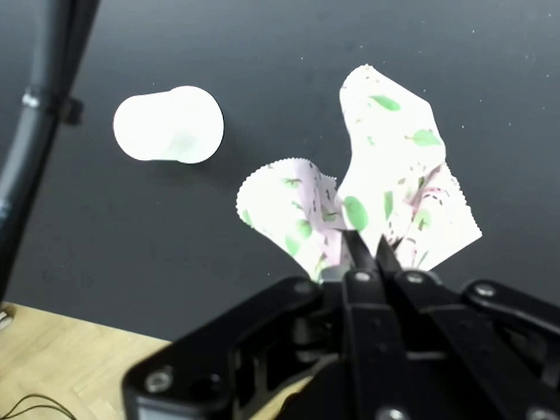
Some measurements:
[request] Can you measure the dark counter at (274, 65) to the spot at (192, 326)? No need to be exact.
[reply] Roughly 14 inches
[request] How far off is the spot at (119, 231) from the spot at (305, 121)? No need to be exact.
[reply] Roughly 11 inches
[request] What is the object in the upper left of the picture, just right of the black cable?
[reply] It is a plain white object with rounded ends, perhaps a cup or container.
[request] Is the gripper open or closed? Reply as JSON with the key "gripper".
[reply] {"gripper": "closed"}
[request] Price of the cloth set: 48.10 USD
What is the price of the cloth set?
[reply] The cloth set costs 48.10 USD.
[request] Camera distance of the dark counter at (274, 65)? No need to be exact.
[reply] Roughly 19 inches
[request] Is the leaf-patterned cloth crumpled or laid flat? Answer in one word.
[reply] Crumpled
